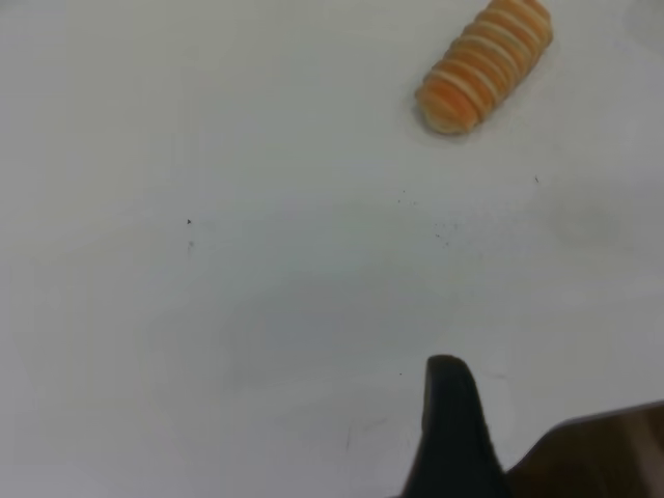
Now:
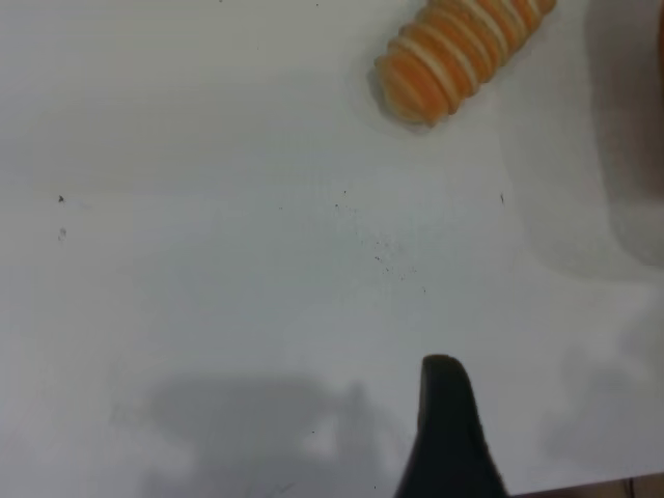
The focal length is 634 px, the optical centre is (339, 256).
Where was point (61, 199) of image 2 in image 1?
[189, 222]
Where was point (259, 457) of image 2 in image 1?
[357, 397]
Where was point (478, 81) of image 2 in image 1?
[499, 95]
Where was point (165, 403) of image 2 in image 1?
[276, 360]
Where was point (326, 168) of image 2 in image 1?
[387, 176]
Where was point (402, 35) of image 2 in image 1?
[433, 69]
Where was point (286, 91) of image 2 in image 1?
[350, 128]
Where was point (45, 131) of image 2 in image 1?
[174, 175]
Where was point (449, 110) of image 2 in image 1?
[479, 118]
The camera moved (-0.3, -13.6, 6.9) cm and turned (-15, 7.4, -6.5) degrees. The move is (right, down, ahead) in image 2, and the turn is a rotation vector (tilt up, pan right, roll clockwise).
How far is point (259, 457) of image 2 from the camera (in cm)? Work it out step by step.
In image 1: (357, 397)
Lens distortion: small
Corrected for the turn = (357, 397) rotated by (15, -7.4, 6.5) degrees = (269, 226)
Shift in y = 226 − 457 = -231 px
Pixels from centre = 226 − 256 = -30 px
Depth = (focal length × move down − pixels from centre × move ahead) / shift = (634 × (-13.6) − (-30) × 6.9) / (-231) = (-8622.4 − (-207)) / (-231) = -8415.4 / (-231) = 36.4 cm
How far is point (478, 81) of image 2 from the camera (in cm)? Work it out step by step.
In image 1: (499, 95)
Lens distortion: small
Corrected for the turn = (499, 95) rotated by (15, -7.4, 6.5) degrees = (454, -74)
Shift in y = -74 − 81 = -155 px
Pixels from centre = -74 − 256 = -330 px
Depth = (focal length × move down − pixels from centre × move ahead) / shift = (634 × (-13.6) − (-330) × 6.9) / (-155) = (-8622.4 − (-2277)) / (-155) = -6345.4 / (-155) = 40.9 cm
